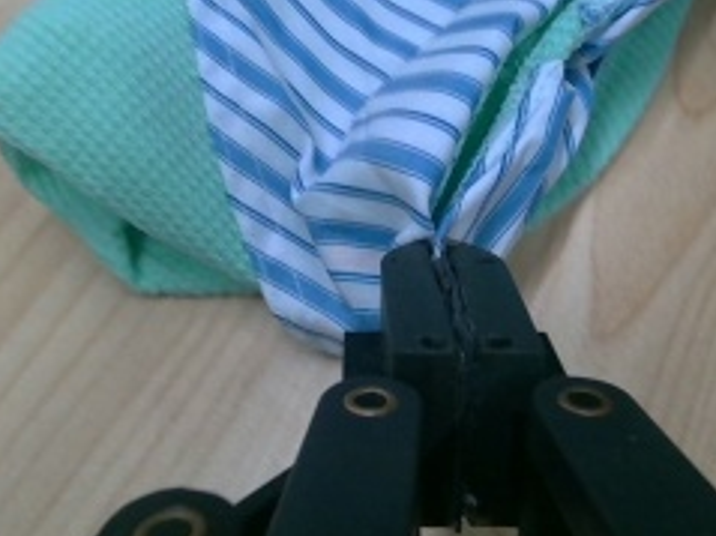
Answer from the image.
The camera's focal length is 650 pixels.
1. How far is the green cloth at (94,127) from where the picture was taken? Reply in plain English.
126 mm, roughly.
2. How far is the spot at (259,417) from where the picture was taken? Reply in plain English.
128 mm, roughly.
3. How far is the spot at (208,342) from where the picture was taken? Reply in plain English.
136 mm, roughly.
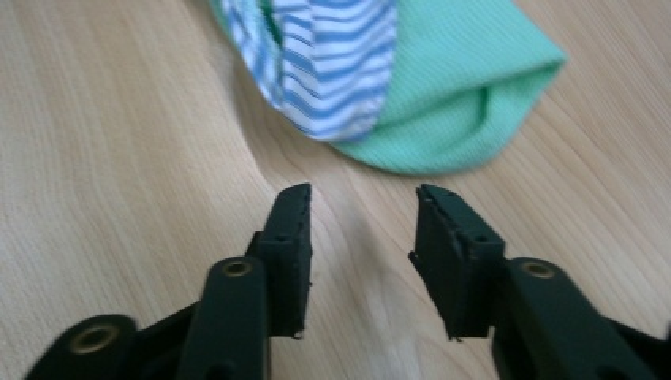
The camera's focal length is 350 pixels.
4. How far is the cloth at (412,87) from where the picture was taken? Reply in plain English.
145 mm, roughly.
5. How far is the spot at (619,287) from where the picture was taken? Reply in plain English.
150 mm, roughly.
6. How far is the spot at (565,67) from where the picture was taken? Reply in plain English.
182 mm, roughly.
